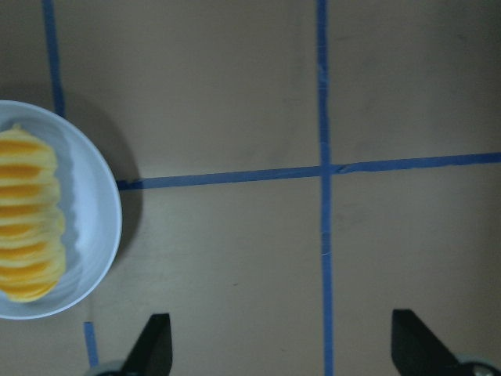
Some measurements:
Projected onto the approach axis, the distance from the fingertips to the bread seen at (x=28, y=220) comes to 154 mm.
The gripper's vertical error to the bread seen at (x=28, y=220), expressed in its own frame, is 17 mm up.
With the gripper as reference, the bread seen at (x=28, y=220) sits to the left.
